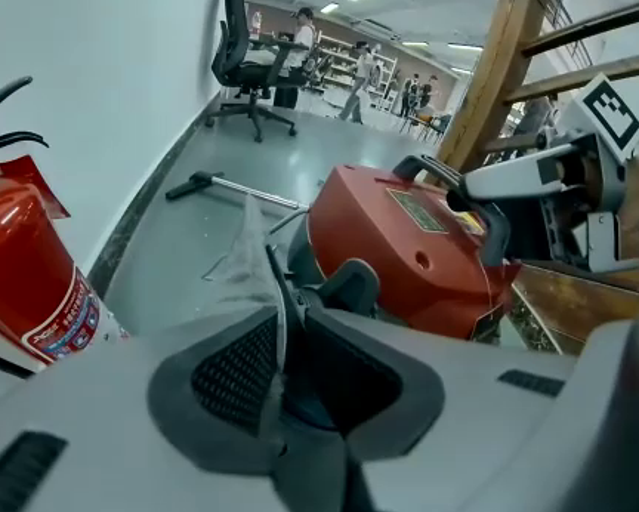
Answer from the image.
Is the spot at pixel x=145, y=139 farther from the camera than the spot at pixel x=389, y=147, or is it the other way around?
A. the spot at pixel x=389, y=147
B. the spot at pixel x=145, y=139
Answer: A.
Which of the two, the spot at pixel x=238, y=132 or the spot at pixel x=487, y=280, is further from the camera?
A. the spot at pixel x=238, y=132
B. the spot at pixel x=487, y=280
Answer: A.
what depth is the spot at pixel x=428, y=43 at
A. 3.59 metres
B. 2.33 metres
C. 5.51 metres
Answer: A.
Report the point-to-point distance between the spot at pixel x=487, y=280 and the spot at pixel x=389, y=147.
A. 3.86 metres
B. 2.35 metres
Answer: B.
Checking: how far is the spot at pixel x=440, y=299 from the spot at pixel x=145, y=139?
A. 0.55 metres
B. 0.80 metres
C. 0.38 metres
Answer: B.
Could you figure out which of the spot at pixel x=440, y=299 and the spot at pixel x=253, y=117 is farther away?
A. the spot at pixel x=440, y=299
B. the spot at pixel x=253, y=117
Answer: B.
